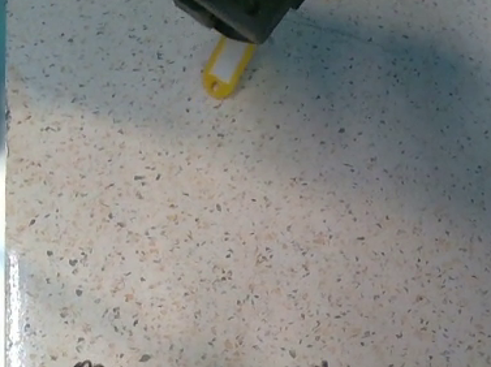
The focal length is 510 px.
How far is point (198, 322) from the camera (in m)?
0.259
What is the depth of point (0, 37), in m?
0.303
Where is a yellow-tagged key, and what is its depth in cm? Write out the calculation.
Pixel: (232, 55)
Edges: (210, 58), (241, 75)
Size in the image = √((241 - 210)² + (75 - 58)²) = 35 px
Real size ≈ 2.0 cm
Distance from the camera = focal length · real size / size in the image = 510 · 2.0 / 35 = 29.1 cm
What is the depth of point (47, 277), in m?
0.254
